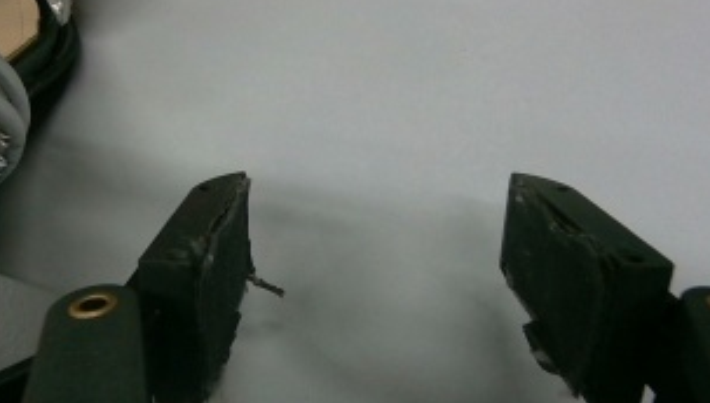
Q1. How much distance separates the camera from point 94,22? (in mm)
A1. 179 mm

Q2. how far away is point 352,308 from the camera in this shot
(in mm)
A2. 120 mm

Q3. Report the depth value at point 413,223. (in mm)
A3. 131 mm

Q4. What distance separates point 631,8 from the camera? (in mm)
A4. 171 mm

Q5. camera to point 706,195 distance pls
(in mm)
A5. 132 mm

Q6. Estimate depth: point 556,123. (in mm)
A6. 146 mm

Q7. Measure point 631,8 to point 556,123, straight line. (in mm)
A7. 60 mm

